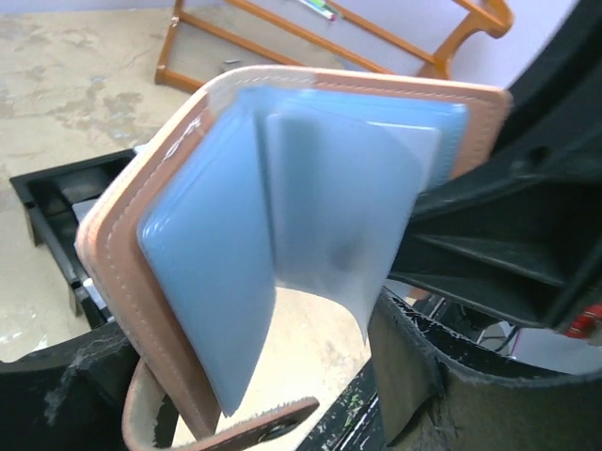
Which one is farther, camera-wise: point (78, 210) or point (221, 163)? Point (78, 210).
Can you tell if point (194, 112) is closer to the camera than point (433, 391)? Nope.
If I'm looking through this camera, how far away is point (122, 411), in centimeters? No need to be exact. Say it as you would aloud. Eight centimetres.
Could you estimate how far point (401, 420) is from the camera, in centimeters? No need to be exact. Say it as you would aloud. Ten centimetres.
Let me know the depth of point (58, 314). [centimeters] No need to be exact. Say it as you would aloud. Thirty-seven centimetres.
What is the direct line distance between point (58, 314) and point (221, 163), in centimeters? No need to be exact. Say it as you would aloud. Thirty-seven centimetres.
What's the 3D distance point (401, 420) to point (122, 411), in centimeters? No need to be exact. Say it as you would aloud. Seven centimetres.
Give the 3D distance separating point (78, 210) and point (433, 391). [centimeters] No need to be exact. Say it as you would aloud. Forty-five centimetres.
